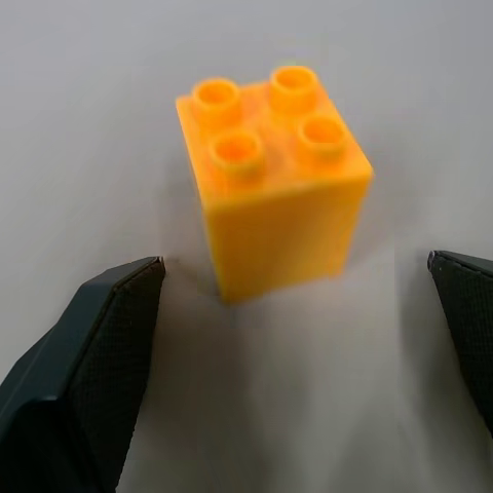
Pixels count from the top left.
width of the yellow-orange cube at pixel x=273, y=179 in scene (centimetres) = 3.4
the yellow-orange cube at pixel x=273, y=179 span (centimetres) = 4.9
